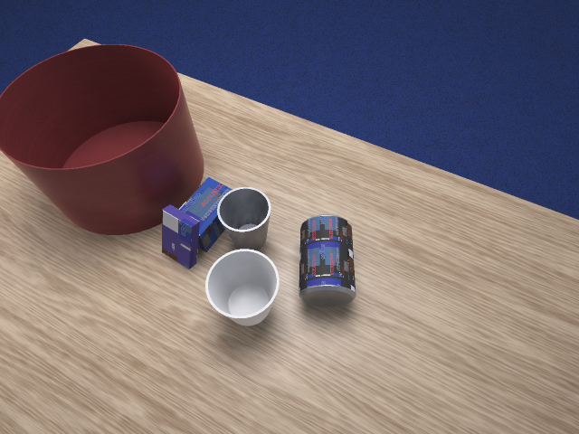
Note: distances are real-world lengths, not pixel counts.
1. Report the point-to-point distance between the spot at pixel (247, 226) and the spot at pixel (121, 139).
30.4 cm.
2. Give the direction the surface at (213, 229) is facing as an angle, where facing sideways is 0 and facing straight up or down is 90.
1 degree.
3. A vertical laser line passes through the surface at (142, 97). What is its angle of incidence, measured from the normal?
90 degrees.
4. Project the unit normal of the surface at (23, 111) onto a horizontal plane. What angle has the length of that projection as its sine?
90 degrees.
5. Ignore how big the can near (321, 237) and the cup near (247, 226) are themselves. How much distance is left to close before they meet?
4.7 cm.
